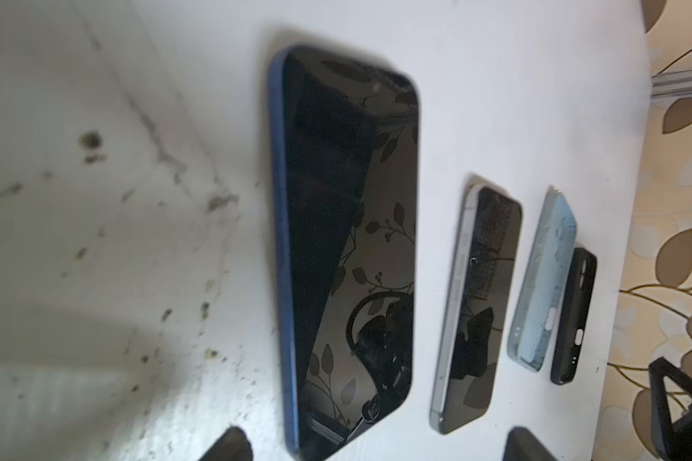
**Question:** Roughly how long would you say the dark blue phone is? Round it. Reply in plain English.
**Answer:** That's around 0.15m.

